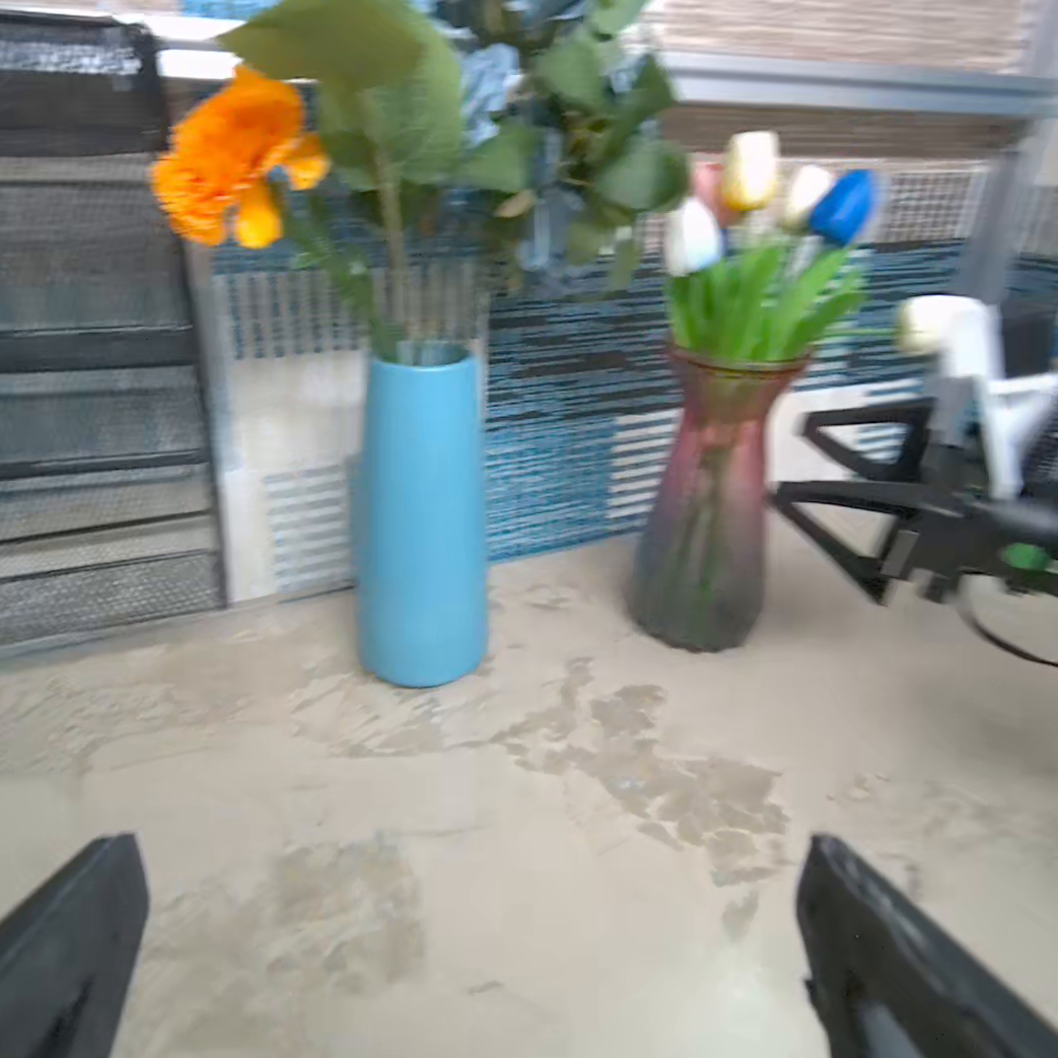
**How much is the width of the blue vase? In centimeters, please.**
8.5 centimeters

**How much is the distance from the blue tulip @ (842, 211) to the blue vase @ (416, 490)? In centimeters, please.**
31.3 centimeters

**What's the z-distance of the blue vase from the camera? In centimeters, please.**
42.2 centimeters

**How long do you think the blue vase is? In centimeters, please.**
21.0 centimeters

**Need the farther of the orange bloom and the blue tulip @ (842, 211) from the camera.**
The blue tulip

